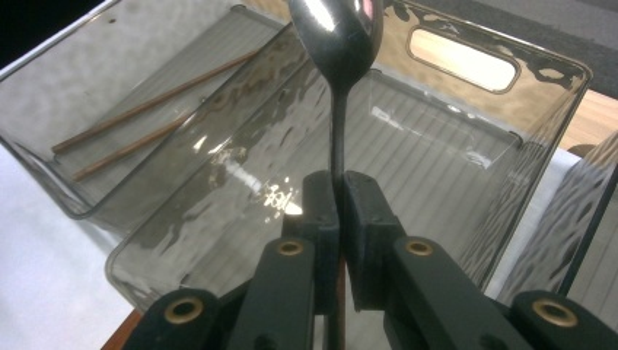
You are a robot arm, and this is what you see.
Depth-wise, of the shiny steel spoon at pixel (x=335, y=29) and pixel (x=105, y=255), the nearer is the shiny steel spoon at pixel (x=335, y=29).
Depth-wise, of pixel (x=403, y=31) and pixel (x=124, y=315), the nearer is pixel (x=124, y=315).
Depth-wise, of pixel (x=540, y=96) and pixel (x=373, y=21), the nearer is pixel (x=373, y=21).
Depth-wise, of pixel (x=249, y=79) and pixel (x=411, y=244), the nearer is pixel (x=411, y=244).
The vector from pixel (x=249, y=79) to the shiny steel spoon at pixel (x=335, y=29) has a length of 14.9 cm.
